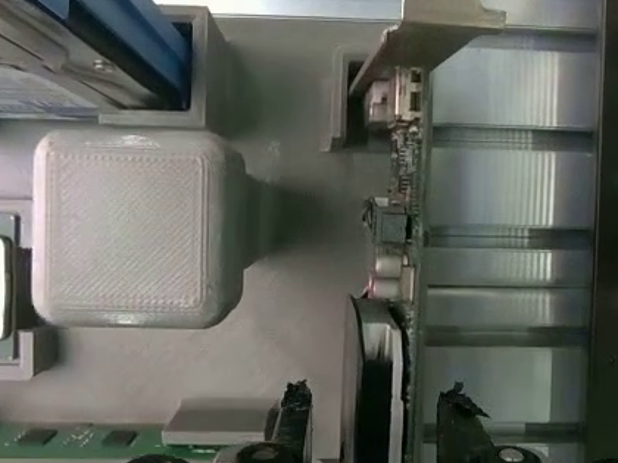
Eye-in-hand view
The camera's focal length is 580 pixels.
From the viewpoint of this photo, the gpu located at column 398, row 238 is 15 cm away.
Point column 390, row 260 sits 15 cm from the camera.
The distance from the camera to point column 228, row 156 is 9 cm.
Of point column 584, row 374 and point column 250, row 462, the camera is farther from point column 584, row 374.
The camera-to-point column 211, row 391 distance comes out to 23 cm.
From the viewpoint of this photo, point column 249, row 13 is 23 cm away.
